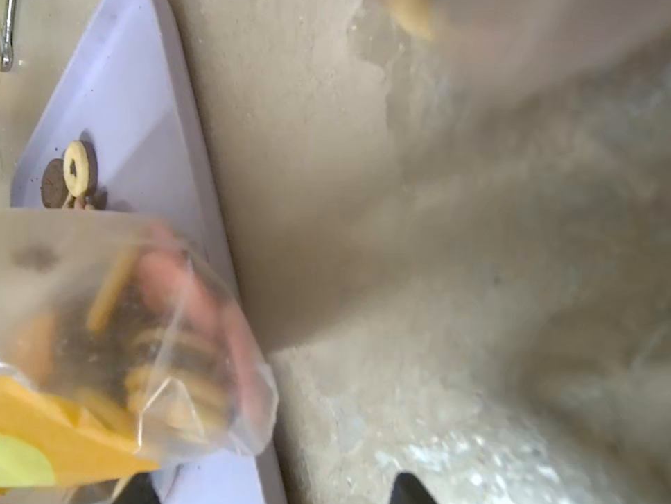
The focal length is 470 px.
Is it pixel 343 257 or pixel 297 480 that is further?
pixel 297 480

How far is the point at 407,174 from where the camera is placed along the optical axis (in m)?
0.12

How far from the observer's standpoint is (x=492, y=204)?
110 mm

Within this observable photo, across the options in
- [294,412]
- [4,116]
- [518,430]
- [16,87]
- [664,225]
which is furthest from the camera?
[4,116]

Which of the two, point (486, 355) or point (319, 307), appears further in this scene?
point (319, 307)

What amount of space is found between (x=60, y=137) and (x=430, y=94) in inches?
10.29

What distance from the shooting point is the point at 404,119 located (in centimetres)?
12.2

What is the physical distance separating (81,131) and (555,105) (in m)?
0.25

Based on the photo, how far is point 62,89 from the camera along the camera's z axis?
24.7 cm

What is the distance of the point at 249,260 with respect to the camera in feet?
0.55

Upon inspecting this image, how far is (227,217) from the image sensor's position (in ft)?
0.57

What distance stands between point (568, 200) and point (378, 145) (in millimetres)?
47

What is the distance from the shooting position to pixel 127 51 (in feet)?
0.69

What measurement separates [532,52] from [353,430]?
0.10m

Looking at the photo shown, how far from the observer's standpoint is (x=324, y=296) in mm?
147

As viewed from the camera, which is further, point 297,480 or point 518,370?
point 297,480

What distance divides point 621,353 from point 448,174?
0.05 metres

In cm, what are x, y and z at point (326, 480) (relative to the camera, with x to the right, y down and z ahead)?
(-0.4, 6.8, 15.4)

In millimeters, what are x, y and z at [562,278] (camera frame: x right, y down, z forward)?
(45, 5, 103)

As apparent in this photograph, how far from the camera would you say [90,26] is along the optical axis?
0.685 feet

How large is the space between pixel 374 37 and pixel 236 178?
0.07 m

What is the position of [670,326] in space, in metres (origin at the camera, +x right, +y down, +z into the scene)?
(0.058, 0.012, 0.093)

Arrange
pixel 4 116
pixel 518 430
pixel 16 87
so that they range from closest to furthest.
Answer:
pixel 518 430
pixel 16 87
pixel 4 116
